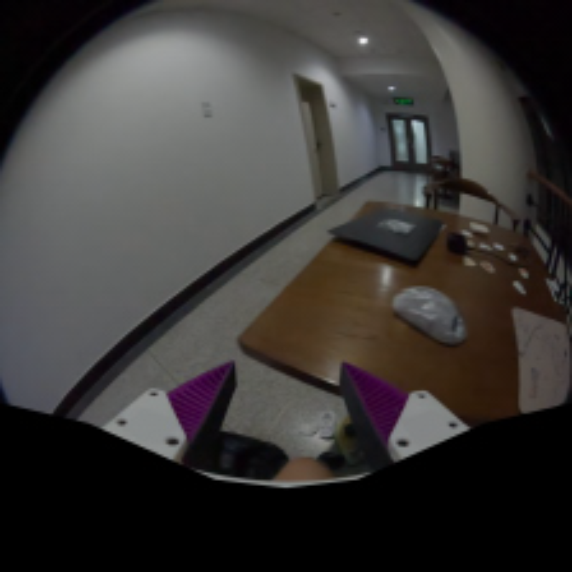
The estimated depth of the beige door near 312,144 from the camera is 121.1 in.
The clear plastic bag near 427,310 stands 1.2 in high.
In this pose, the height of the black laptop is 0.6 in.
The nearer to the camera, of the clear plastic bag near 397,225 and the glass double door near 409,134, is the clear plastic bag.
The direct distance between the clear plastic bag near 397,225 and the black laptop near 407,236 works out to 2.6 in.
